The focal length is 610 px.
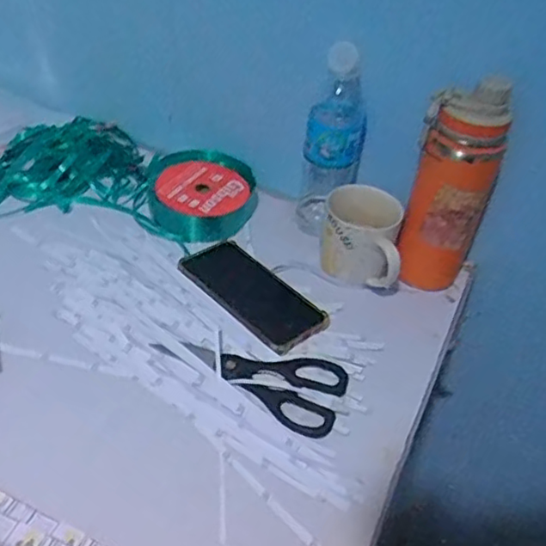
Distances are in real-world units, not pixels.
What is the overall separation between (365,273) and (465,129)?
18.4cm

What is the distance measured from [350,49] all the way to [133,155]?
0.34 m

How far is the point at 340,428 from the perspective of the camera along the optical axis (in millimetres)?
555

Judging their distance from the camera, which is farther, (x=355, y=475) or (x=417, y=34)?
(x=417, y=34)

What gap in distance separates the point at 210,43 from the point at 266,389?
0.45 metres

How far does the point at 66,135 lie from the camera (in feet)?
2.80

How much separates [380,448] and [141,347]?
0.813 ft

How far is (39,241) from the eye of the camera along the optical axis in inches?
28.18

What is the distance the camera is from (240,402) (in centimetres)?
56.3

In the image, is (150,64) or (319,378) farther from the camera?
(150,64)

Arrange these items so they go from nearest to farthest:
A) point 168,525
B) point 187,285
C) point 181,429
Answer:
point 168,525
point 181,429
point 187,285

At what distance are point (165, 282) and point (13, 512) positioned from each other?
28.5 cm

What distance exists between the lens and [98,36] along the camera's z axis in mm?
850

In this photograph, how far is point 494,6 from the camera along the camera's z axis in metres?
0.47

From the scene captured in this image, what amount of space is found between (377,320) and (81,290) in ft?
1.05

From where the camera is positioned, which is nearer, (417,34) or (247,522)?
(247,522)

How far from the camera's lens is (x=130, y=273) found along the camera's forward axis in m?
0.68

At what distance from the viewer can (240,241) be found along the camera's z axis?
0.73m

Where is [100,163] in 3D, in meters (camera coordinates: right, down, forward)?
(-0.231, -0.145, 0.822)

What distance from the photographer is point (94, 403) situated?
549mm

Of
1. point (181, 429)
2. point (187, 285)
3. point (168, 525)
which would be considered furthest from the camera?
point (187, 285)

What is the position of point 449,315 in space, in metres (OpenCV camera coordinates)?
(0.198, 0.049, 0.688)

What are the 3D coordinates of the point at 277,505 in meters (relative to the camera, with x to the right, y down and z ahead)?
(0.003, 0.190, 0.494)
